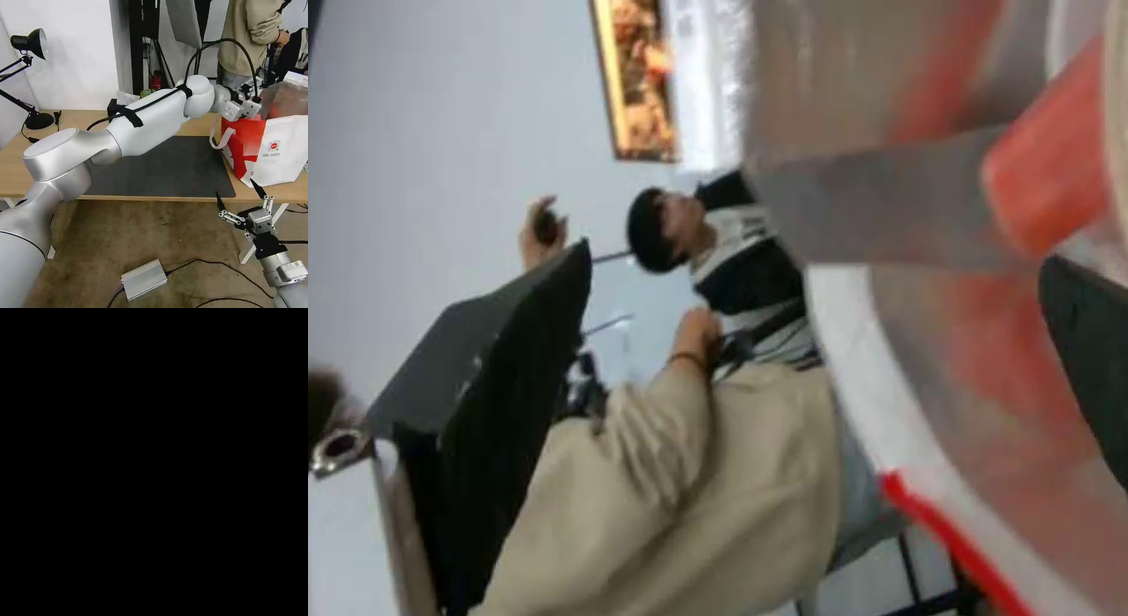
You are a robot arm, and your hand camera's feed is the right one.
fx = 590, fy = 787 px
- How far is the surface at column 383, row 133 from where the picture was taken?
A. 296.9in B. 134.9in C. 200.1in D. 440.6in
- B.
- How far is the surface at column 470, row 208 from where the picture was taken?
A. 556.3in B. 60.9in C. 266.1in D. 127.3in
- D.
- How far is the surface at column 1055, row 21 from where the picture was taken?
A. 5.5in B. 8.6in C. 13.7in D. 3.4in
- C.
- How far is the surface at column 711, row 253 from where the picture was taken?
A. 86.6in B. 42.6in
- A.
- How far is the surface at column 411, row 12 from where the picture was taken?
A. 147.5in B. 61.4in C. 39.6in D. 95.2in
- A.
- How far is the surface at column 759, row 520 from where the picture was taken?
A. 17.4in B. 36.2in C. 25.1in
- B.
